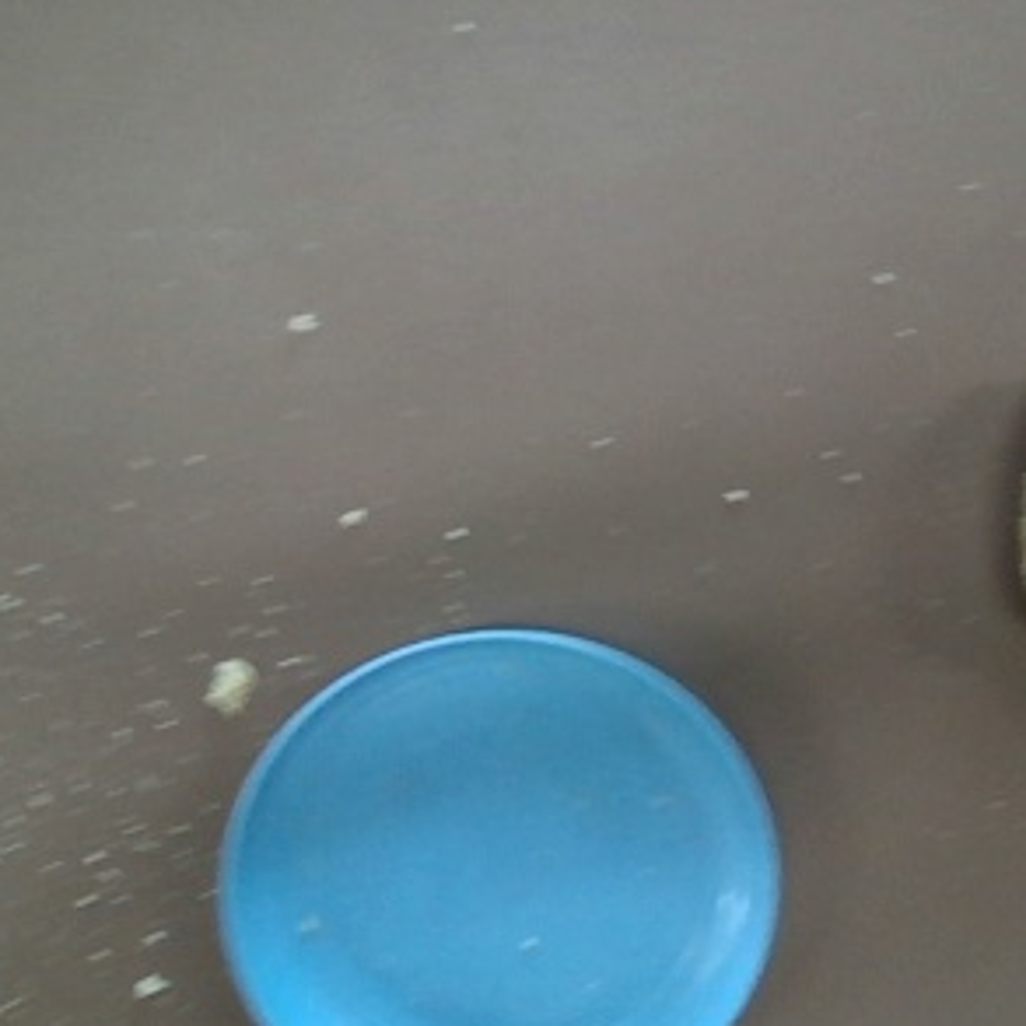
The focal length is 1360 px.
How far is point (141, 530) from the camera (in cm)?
47.6
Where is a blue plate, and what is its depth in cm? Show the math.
Position in the image: (498, 859)
Endpoints: (222, 887), (775, 887)
Apparent size = 775 - 222 = 553 px
Real size ≈ 19.9 cm
Distance from the camera = focal length × real size / apparent size = 1360 × 19.9 / 553 = 48.9 cm
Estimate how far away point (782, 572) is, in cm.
49.7
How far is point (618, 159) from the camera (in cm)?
46.4
